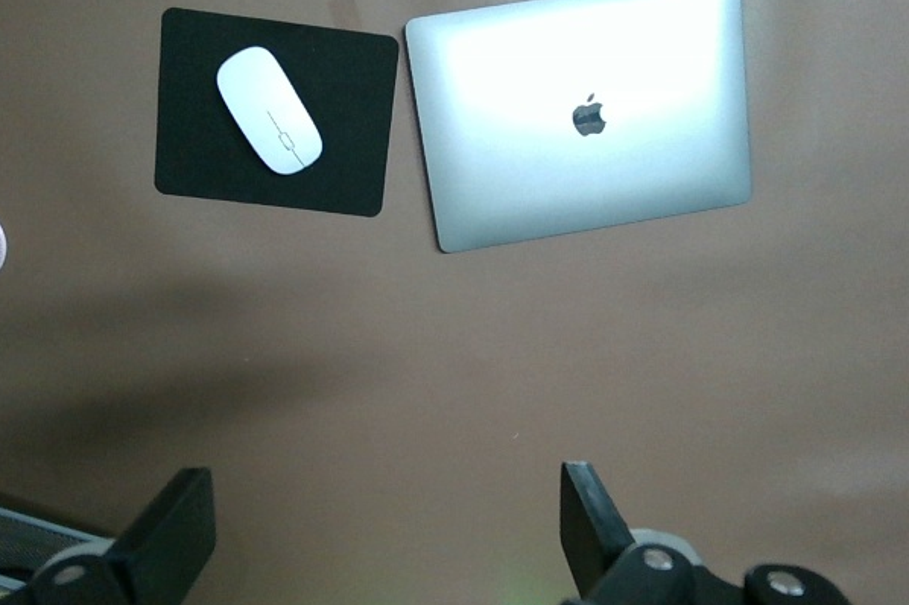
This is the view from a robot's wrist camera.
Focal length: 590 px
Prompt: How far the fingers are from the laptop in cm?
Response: Around 44.4 cm

